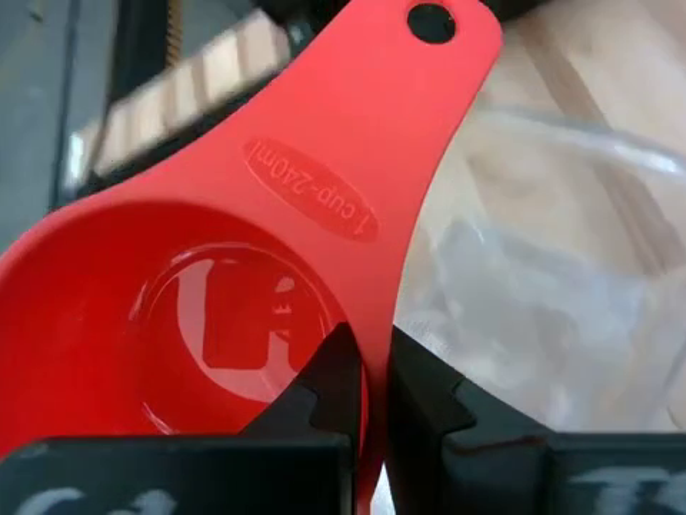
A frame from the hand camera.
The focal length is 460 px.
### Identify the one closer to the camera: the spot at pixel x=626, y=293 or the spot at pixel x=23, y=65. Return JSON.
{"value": "spot at pixel x=626, y=293"}

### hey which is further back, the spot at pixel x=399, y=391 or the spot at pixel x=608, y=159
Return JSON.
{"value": "spot at pixel x=608, y=159"}

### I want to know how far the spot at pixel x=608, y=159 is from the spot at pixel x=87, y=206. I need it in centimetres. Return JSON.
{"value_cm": 29.8}

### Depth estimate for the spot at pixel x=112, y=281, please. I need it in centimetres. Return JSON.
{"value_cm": 11.5}

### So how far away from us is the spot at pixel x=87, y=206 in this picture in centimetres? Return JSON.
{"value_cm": 8.8}

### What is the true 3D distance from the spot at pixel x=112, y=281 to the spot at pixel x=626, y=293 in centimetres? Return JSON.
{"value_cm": 26.2}

